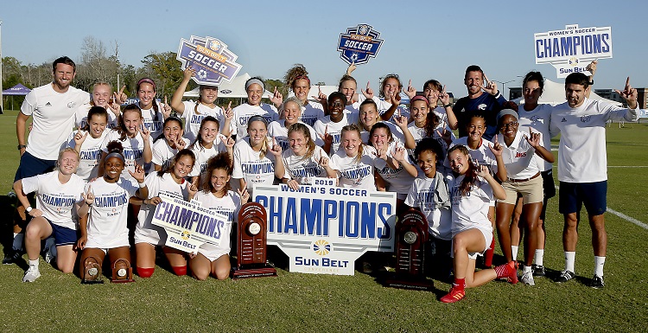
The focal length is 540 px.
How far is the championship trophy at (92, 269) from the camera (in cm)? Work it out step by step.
Edges: (92, 257), (92, 284)
Real span ≈ 26.4 cm
Apparent span = 284 − 257 = 27 px
Distance from the camera = focal length × real span ÷ apparent span = 540 × 26.4 ÷ 27 = 528.0 cm
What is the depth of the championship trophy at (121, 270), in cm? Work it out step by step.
Edges: (122, 258), (122, 282)
Real span ≈ 24.1 cm
Apparent span = 282 − 258 = 24 px
Distance from the camera = focal length × real span ÷ apparent span = 540 × 24.1 ÷ 24 = 542.2 cm
